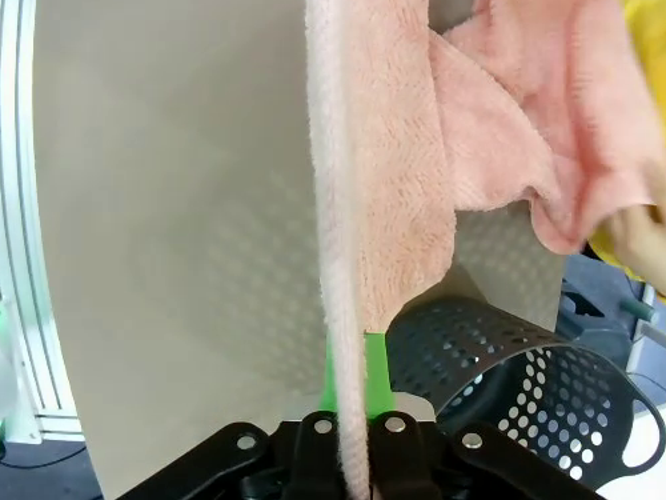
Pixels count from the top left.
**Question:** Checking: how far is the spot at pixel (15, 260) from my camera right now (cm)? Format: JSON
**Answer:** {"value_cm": 56.8}

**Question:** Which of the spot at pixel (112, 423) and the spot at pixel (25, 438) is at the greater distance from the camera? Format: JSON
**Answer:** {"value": "spot at pixel (25, 438)"}

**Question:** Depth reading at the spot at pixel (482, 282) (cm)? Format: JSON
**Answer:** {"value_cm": 54.0}

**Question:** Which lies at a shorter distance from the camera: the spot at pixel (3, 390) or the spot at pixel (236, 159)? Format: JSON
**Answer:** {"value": "spot at pixel (236, 159)"}

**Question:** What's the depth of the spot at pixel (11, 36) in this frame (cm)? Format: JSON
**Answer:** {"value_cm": 49.3}

